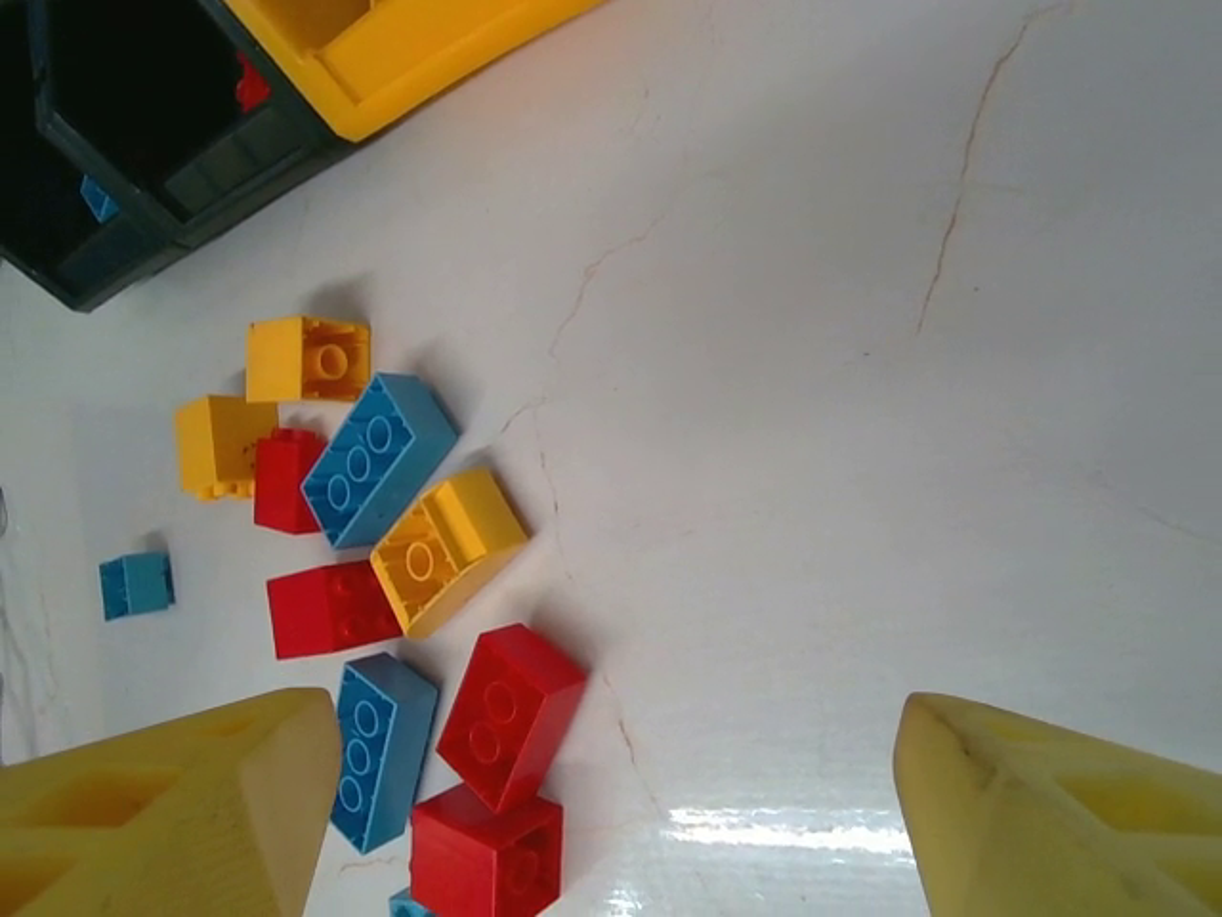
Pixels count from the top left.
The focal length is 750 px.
(1) What width must the gripper clear to close on the yellow brick seen at (461, 533) in centimeters? Answer in JSON.
Solution: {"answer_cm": 3.6}
(2) The yellow brick seen at (461, 533) — how long is it in centimeters? Answer in JSON.
Solution: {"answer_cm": 5.5}
(3) Tell me the distance from the camera to the small blue lego seen at (138, 583). Use centimeters. Answer in JSON.
Solution: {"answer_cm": 38.7}
